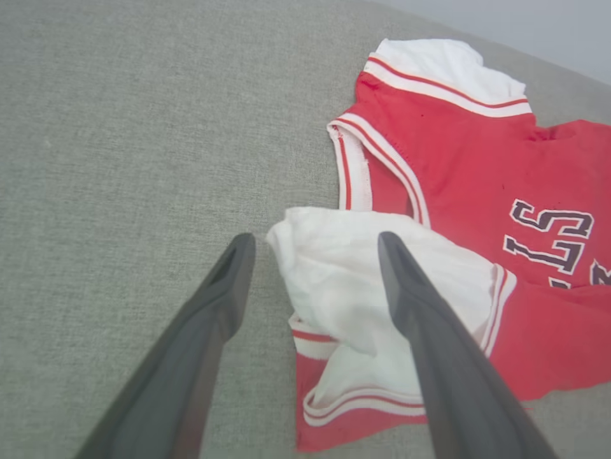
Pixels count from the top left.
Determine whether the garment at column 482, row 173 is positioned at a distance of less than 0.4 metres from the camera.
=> yes
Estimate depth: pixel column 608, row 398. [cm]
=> 21.1 centimetres
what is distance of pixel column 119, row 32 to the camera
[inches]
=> 9.3 inches
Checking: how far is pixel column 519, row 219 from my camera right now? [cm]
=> 23.8 centimetres
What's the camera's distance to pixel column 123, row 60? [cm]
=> 22.6 centimetres
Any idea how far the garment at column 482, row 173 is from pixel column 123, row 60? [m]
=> 0.285 metres
